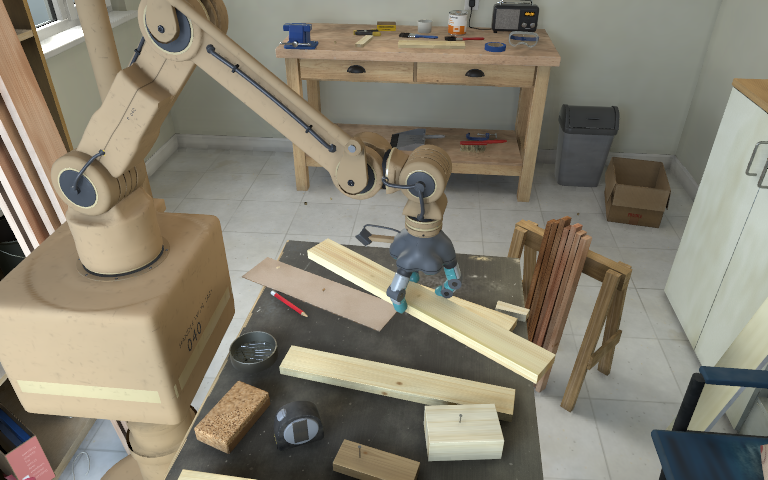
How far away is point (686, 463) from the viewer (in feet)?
4.701

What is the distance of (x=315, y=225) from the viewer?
3242mm

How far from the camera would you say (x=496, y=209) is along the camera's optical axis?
133.90 inches

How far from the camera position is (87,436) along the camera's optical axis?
203.8 centimetres

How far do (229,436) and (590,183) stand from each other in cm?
322.4

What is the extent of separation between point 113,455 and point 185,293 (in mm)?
1195

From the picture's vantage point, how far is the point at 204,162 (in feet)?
12.886

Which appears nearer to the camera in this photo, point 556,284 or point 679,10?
point 556,284

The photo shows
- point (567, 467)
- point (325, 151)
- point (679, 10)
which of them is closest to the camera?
point (325, 151)

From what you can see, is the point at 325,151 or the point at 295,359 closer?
the point at 325,151

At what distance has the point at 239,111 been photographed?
3.960 m

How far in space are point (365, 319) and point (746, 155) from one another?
1709mm

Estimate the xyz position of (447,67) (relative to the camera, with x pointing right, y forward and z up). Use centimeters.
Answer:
(34.2, 309.7, 92.8)

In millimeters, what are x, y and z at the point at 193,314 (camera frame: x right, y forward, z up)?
(-384, 1161, -150)

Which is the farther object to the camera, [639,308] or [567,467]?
[639,308]

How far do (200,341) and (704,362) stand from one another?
2.013 m

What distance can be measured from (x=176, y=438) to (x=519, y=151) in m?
2.701

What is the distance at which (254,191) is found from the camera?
3.579m

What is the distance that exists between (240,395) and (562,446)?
4.775 feet

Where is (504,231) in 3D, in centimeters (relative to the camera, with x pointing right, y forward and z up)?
(66.9, 319.6, 4.7)

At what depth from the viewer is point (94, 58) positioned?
1.102 m

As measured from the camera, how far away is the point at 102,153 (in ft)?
3.169

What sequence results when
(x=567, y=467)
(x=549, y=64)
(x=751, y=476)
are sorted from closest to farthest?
(x=751, y=476) → (x=567, y=467) → (x=549, y=64)
